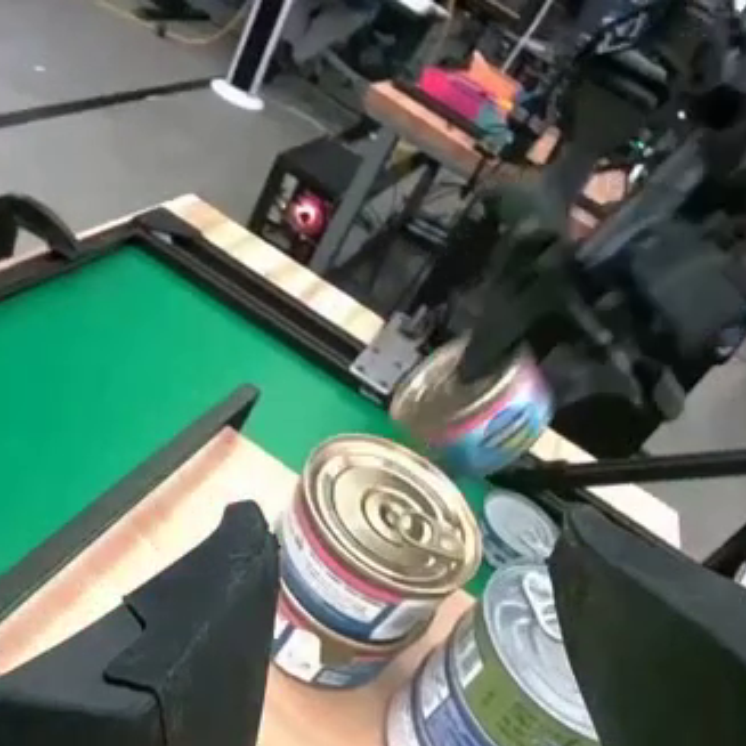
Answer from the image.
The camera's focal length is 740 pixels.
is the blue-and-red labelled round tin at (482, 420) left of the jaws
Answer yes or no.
No
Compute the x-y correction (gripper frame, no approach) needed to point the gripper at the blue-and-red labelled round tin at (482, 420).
Right: 0.067 m and down: 0.090 m
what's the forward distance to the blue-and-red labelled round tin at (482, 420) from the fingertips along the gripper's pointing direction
0.301 m
